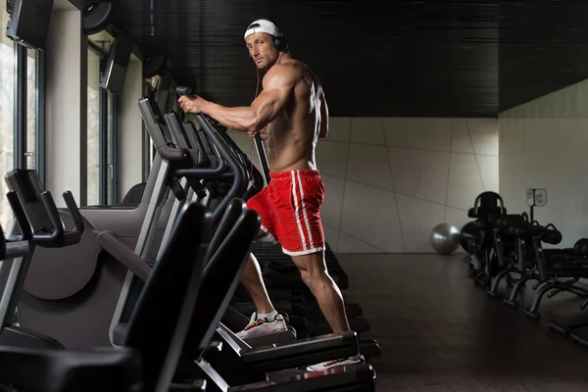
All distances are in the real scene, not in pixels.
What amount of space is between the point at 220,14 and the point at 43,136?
1756mm

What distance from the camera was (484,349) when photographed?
429 centimetres

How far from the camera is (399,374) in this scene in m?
3.66

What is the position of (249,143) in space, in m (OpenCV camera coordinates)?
(-0.75, -0.89, 12.03)

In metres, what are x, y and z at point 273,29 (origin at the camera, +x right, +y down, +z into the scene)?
(-0.08, -0.70, 3.00)

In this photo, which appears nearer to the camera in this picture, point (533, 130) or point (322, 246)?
point (322, 246)

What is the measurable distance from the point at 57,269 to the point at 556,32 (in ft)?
17.7

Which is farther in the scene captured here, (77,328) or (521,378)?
(521,378)

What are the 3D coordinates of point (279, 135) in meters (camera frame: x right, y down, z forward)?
(-0.06, -0.26, 3.04)

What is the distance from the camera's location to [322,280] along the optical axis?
291cm

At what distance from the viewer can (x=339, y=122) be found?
490 inches

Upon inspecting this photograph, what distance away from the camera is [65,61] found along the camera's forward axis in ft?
16.7

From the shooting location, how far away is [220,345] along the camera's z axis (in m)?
2.17

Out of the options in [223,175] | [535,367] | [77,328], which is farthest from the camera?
[535,367]

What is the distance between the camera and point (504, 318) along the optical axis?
5.52 m

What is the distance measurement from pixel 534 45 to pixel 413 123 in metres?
5.47

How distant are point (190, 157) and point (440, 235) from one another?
30.7ft

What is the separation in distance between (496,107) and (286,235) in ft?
30.6

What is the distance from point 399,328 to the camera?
5.03 meters

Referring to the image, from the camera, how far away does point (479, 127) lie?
41.0 feet

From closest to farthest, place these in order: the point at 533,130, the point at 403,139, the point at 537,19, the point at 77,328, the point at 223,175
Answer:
the point at 77,328, the point at 223,175, the point at 537,19, the point at 533,130, the point at 403,139

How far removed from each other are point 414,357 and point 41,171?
2897mm
